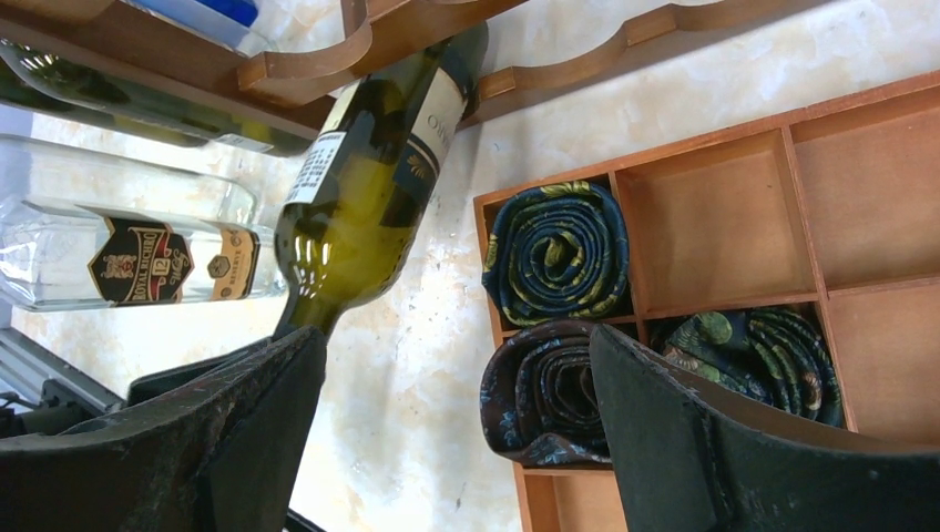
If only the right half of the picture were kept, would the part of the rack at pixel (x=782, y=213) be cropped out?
no
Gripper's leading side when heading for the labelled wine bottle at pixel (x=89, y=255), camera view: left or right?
left
